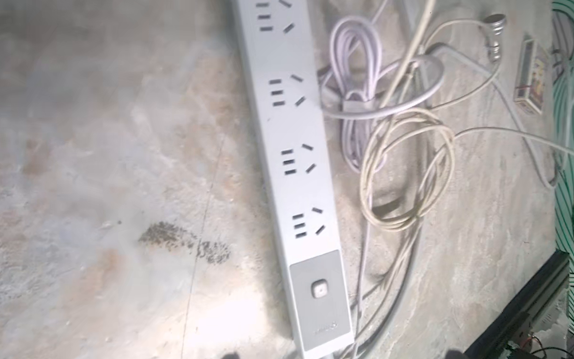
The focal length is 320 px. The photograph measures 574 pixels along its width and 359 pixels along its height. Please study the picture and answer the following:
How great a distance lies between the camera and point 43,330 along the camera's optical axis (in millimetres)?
194

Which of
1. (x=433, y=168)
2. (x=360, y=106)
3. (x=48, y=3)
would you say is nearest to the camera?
(x=48, y=3)

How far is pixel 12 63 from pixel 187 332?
169 mm

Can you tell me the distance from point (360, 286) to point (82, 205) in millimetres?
223

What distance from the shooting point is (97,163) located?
0.199m

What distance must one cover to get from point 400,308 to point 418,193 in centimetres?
11.9

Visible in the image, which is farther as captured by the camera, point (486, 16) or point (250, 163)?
point (486, 16)

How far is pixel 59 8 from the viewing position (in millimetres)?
187

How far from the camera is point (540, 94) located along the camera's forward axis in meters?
0.430

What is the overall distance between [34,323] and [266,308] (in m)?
0.133

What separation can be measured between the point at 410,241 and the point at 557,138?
0.428 metres

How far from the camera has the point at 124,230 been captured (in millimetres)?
207

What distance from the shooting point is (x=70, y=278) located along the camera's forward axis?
0.197m

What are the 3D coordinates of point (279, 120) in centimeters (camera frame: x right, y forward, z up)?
(-0.3, 21.3, 3.5)

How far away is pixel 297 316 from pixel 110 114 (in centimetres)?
16.7

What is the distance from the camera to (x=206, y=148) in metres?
0.225

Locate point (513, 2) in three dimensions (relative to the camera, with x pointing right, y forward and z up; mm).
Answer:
(320, 407, 234)

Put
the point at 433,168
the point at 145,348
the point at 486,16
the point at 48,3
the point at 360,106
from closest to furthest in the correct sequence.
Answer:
the point at 48,3, the point at 145,348, the point at 360,106, the point at 433,168, the point at 486,16

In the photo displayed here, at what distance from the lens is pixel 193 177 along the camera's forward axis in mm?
222

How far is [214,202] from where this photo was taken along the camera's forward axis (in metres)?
0.229

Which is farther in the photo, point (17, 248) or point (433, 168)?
point (433, 168)

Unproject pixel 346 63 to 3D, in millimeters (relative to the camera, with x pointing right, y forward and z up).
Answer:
(52, 268, 92)

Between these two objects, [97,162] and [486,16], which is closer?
[97,162]
